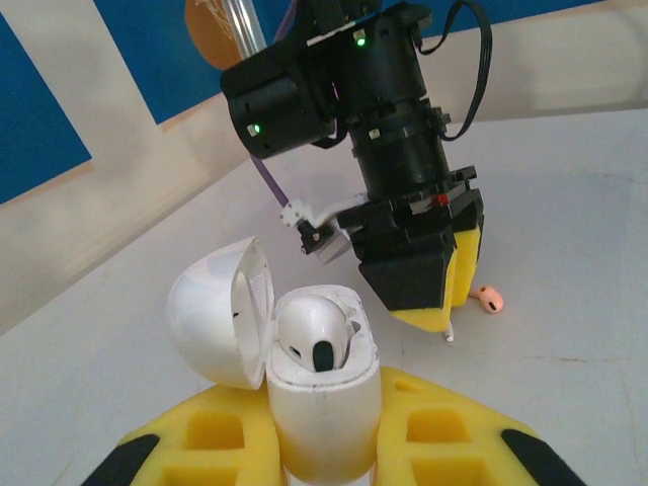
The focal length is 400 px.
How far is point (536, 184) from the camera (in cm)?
43.0
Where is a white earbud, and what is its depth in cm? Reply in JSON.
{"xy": [314, 324], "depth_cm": 7.3}
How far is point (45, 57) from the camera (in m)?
0.531
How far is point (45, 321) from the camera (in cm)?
48.1
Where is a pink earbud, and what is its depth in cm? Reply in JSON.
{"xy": [491, 301], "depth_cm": 29.6}
